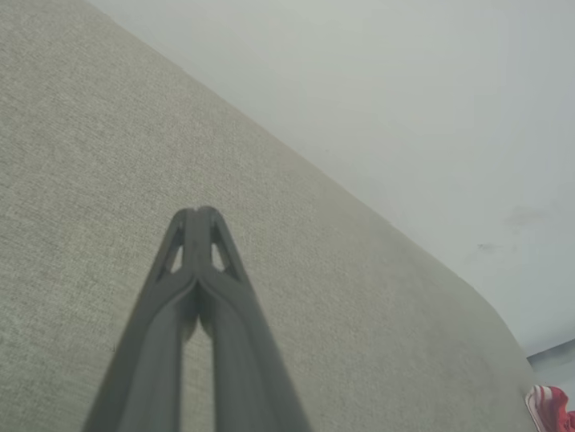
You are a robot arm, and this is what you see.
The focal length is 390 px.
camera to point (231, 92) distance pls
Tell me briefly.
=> The distance from the camera to point (231, 92) is 64.5 cm.
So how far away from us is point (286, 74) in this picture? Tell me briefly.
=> The depth of point (286, 74) is 63.8 cm.
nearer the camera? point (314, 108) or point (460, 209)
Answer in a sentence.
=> Point (314, 108) and point (460, 209) differ in depth, and the closer of them is point (314, 108).
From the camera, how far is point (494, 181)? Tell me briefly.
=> From the lens, point (494, 181) is about 82.0 cm away.
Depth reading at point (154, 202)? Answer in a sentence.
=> From the look of it, point (154, 202) is 25.1 cm from the camera.
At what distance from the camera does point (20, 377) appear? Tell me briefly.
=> The depth of point (20, 377) is 14.6 cm.
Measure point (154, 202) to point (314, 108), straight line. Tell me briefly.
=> From point (154, 202) to point (314, 108) it is 48.4 cm.
